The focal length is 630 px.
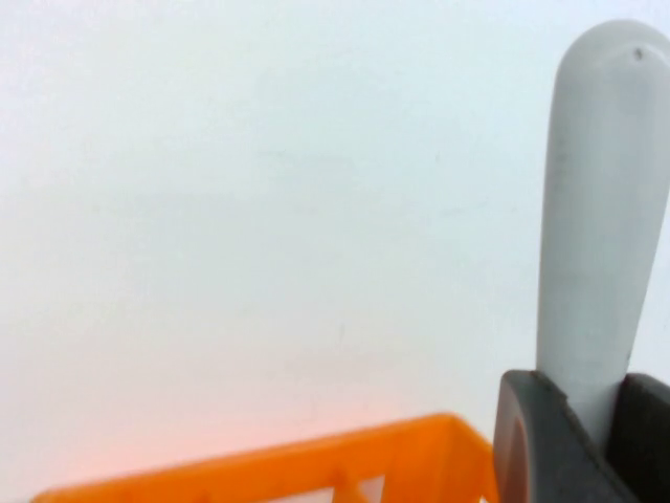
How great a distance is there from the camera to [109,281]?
0.268m

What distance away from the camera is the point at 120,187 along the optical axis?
262 mm

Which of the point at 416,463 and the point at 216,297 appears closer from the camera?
the point at 216,297

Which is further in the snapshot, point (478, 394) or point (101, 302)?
point (478, 394)

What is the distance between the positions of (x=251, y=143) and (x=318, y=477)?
0.176m

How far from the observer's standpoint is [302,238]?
30.6 centimetres

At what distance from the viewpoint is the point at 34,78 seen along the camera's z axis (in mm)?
239

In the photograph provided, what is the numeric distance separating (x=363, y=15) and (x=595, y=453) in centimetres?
24.6

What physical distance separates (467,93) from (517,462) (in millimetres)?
253

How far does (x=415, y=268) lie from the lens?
1.116ft

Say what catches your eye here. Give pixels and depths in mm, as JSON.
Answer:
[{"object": "grey utensil", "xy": [597, 210], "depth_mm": 117}]

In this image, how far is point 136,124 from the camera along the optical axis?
10.23 inches

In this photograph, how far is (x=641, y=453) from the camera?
0.100 m

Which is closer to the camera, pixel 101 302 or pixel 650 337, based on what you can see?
pixel 101 302

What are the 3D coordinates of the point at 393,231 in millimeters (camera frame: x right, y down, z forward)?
(32, -15, 327)

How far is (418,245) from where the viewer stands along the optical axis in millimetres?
335

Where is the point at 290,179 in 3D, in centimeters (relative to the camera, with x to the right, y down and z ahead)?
(-1.9, -3.7, 29.5)

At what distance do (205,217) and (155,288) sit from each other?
0.125ft
